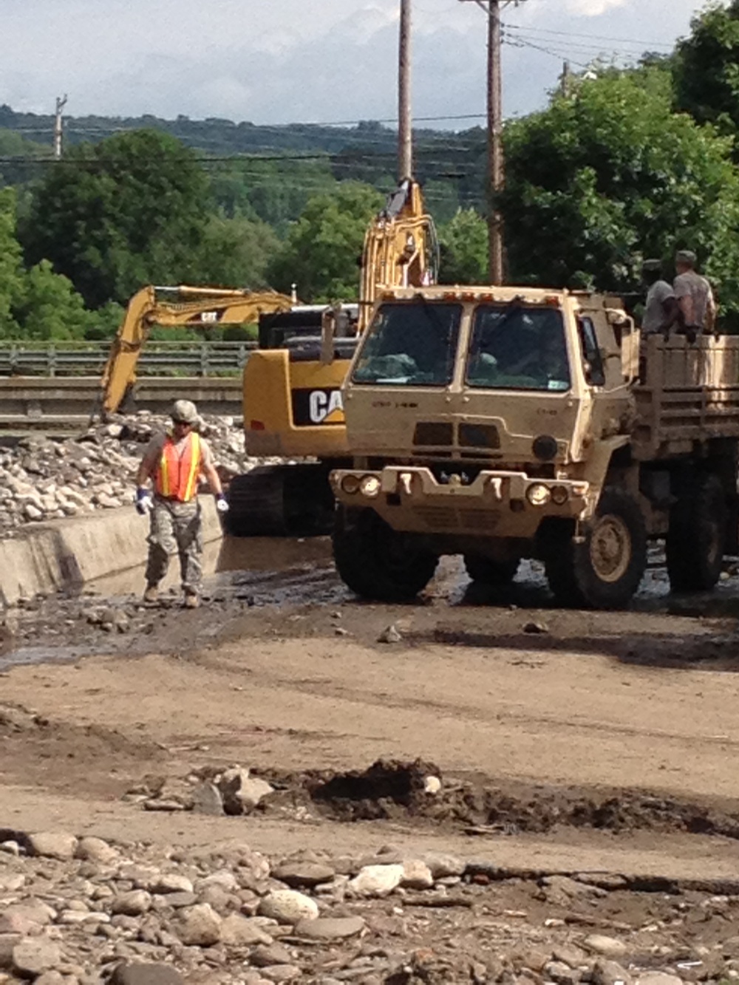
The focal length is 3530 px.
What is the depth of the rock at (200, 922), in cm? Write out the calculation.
Edges: (203, 903), (203, 947)
Physical span ~ 15.2 cm
Span in the image = 947 - 903 = 44 px
Distance from the camera = focal length * physical span / span in the image = 3530 * 15.2 / 44 = 1219.5 cm
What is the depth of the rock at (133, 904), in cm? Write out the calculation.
Edges: (112, 903), (151, 903)
Physical span ~ 14.2 cm
Span in the image = 151 - 112 = 39 px
Distance from the camera = focal length * physical span / span in the image = 3530 * 14.2 / 39 = 1285.3 cm
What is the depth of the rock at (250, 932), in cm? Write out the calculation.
Edges: (220, 937), (272, 937)
Physical span ~ 18.1 cm
Span in the image = 272 - 220 = 52 px
Distance from the camera = focal length * physical span / span in the image = 3530 * 18.1 / 52 = 1228.7 cm
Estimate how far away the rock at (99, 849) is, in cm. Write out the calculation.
Edges: (77, 845), (118, 858)
Physical span ~ 17.0 cm
Span in the image = sqrt((118 - 77)**2 + (858 - 845)**2) = 43 px
Distance from the camera = focal length * physical span / span in the image = 3530 * 17.0 / 43 = 1395.6 cm
